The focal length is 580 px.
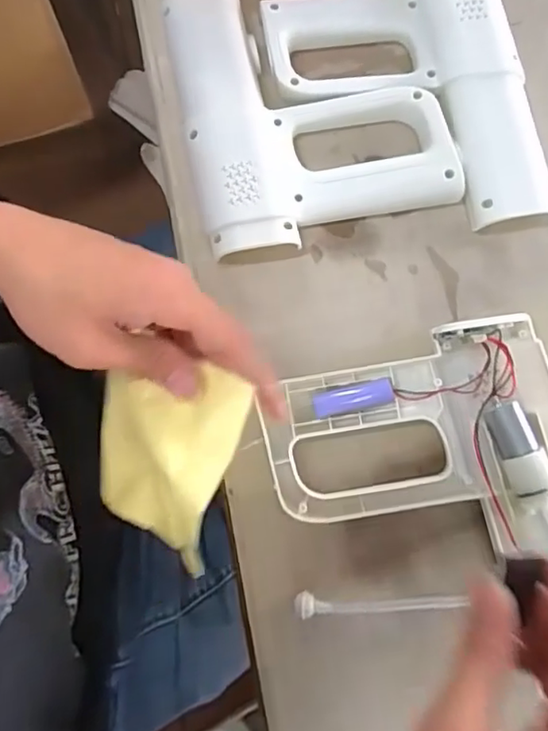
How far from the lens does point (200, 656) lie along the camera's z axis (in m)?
0.56

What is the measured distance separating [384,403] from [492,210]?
0.15 metres

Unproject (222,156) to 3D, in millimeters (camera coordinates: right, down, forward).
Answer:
(-35, -145, 378)

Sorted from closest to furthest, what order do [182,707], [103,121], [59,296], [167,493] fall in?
[59,296] < [167,493] < [182,707] < [103,121]

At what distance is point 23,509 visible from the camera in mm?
418

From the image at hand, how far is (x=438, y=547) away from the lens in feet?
1.28

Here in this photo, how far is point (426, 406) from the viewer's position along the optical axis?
1.253 feet

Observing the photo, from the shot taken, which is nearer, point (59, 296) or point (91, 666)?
point (59, 296)

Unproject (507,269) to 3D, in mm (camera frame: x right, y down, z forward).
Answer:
(165, -71, 399)

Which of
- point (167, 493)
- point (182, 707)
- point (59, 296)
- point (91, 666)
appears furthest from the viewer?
point (182, 707)

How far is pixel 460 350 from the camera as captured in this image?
1.294ft

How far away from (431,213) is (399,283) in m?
0.06

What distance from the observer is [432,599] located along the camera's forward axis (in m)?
0.38

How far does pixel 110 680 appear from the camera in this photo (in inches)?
20.67

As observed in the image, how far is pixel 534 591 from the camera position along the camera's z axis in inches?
11.22

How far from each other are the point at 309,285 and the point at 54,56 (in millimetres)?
265

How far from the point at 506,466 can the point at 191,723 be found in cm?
51.6

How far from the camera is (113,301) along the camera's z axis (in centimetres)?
27.8

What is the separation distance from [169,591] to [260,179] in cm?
35.1

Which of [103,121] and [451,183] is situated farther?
[103,121]

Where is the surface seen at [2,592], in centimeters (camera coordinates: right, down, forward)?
(-15.3, 12.0, 37.8)

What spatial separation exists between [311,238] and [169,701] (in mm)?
407

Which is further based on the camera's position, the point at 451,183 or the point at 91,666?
the point at 91,666
